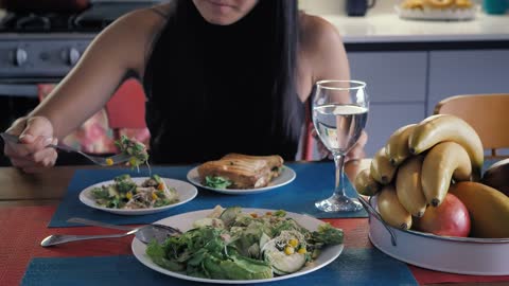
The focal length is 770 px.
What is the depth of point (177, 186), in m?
1.271
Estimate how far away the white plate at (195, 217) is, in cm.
100.7
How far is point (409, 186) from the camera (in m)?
0.988
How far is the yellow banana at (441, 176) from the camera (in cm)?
99.0
